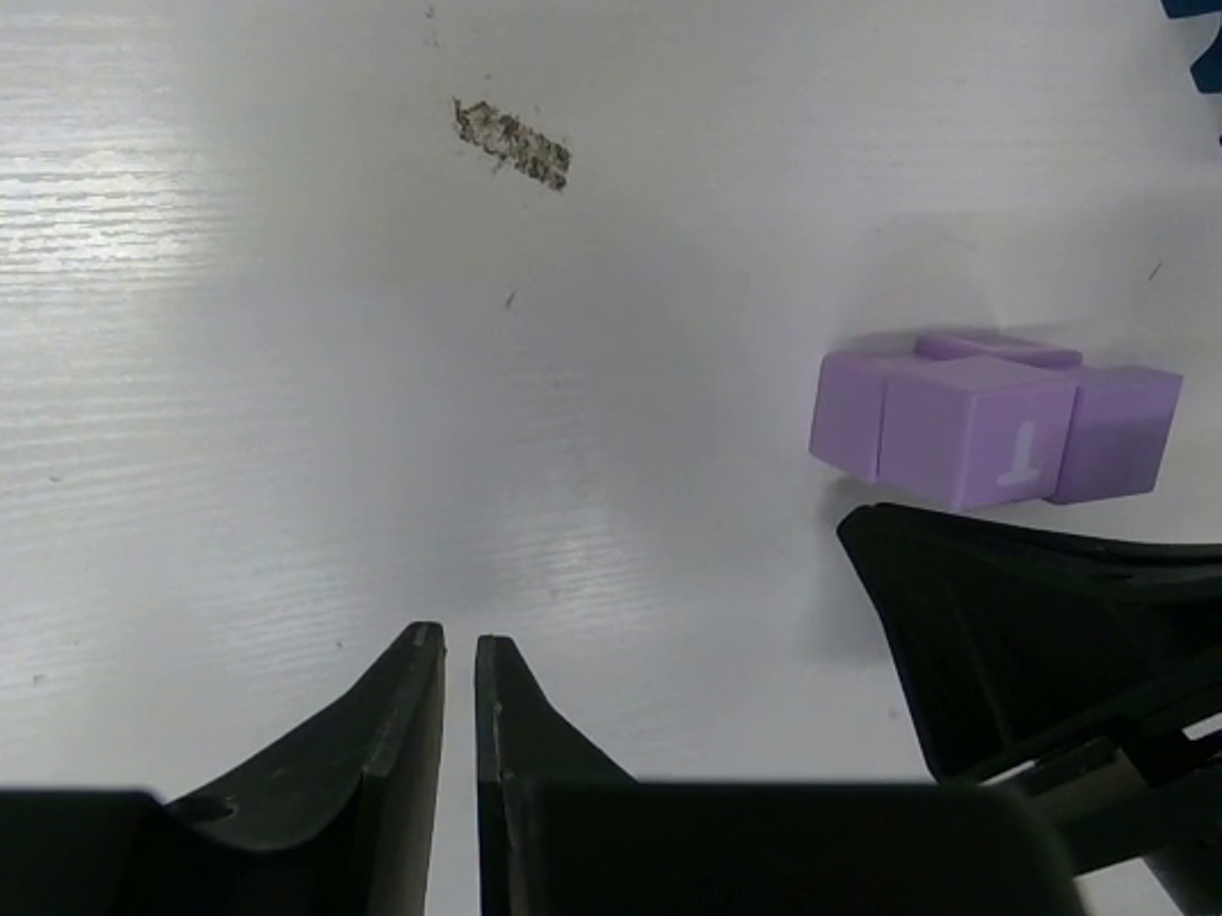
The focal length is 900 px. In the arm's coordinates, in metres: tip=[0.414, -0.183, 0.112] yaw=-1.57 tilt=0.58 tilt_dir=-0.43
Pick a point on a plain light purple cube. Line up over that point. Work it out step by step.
Plain light purple cube: at (976, 426)
Where the gripper would land: (373, 485)
Error right in the image ≈ 0.131 m
Error up in the image ≈ 0.023 m
Image right, in the arm's axes = (cos(yaw), sin(yaw)) = (cos(-1.57), sin(-1.57)) = (0.001, -1.000)
Image up, in the arm's axes = (-sin(yaw), cos(yaw)) = (1.000, 0.001)
Move = error right × image right + error up × image up = 0.131 × (0.001, -1.000) + 0.023 × (1.000, 0.001) = (0.023, -0.131) m
Goal = tip + move = (0.414, -0.183) + (0.023, -0.131) = (0.437, -0.314) m
Length of the move = √(0.023² + (-0.131)²) = 0.133 m
Lined up to begin with (within 0.02 m)? 0.133 ≥ 0.02, so no
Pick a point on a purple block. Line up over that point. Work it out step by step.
Purple block: at (939, 346)
Where the gripper would land: (373, 485)
Error right in the image ≈ 0.159 m
Error up in the image ≈ 0.034 m
Image right, in the arm's axes = (cos(yaw), sin(yaw)) = (cos(-1.57), sin(-1.57)) = (0.001, -1.000)
Image up, in the arm's axes = (-sin(yaw), cos(yaw)) = (1.000, 0.001)
Move = error right × image right + error up × image up = 0.159 × (0.001, -1.000) + 0.034 × (1.000, 0.001) = (0.034, -0.159) m
Goal = tip + move = (0.414, -0.183) + (0.034, -0.159) = (0.448, -0.342) m
Length of the move = √(0.034² + (-0.159)²) = 0.163 m
Lined up to begin with (within 0.02 m)? 0.163 ≥ 0.02, so no
